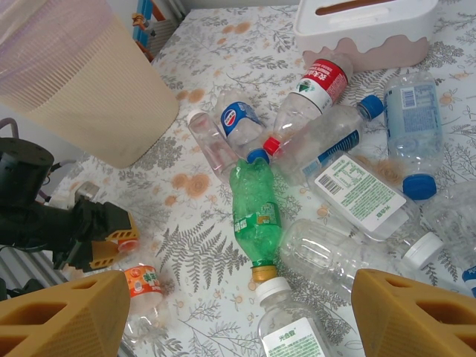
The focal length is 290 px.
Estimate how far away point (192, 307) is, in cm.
39.8
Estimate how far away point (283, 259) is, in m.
0.341
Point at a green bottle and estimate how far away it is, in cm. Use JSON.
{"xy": [256, 219], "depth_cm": 35.8}
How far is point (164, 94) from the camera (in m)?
0.564
